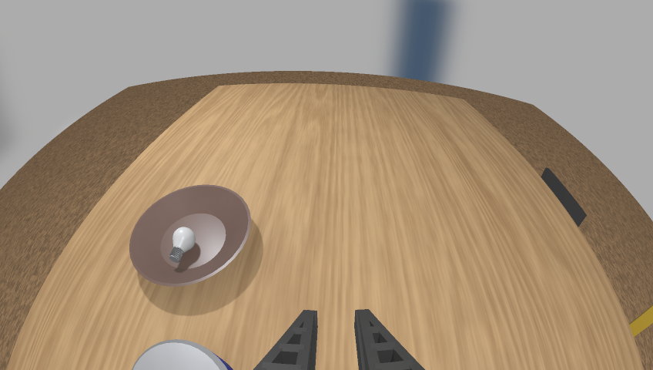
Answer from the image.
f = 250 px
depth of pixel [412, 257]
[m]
0.244 m
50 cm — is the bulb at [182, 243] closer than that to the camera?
yes
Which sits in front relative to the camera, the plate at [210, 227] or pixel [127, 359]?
pixel [127, 359]
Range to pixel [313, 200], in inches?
12.1 in
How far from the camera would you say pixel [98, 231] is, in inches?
9.4 in
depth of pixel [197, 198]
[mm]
281 mm
